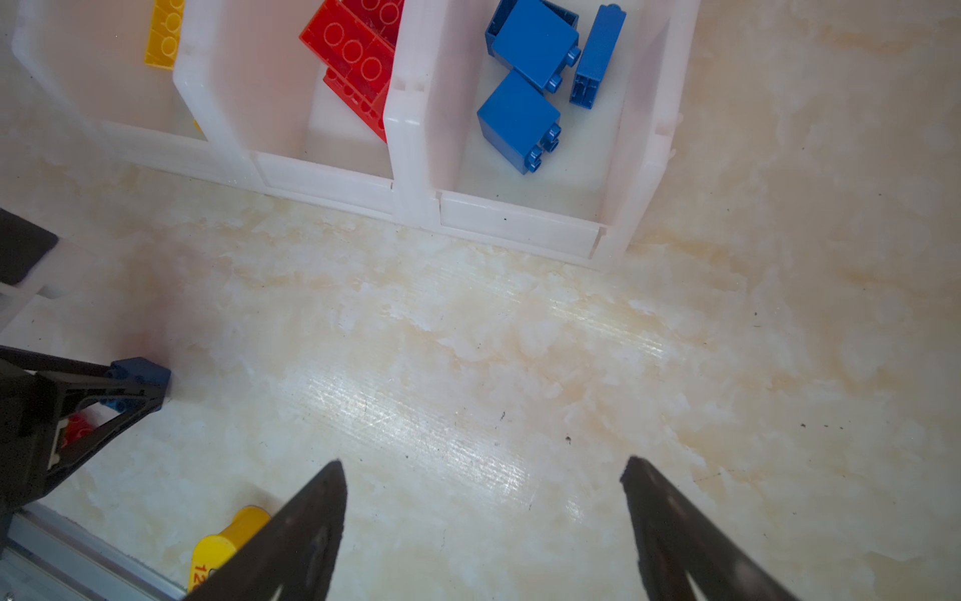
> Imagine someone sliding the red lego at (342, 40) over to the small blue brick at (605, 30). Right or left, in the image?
right
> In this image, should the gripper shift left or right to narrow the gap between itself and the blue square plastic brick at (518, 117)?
right
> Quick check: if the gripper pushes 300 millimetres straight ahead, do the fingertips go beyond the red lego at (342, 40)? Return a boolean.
true
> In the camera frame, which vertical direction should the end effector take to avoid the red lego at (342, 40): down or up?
down
